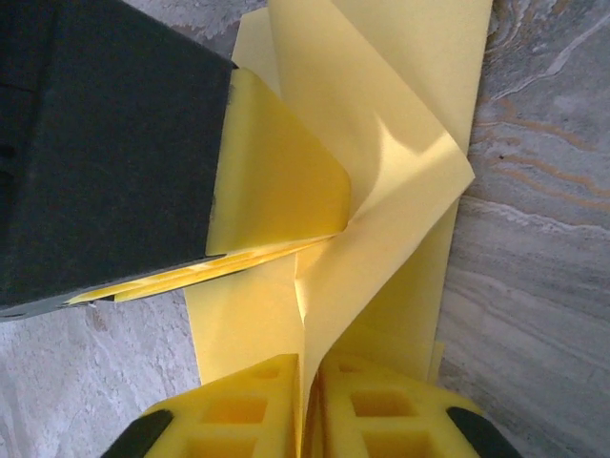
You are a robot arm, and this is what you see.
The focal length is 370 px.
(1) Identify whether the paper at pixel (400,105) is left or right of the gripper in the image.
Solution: It's right for the paper at pixel (400,105).
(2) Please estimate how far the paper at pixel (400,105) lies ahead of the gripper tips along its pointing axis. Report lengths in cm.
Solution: Approx. 3.3 cm.
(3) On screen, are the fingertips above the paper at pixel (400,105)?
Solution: No.
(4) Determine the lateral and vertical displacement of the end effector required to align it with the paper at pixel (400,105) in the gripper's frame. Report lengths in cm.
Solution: Go 2.4 cm to the right and 6.0 cm up.
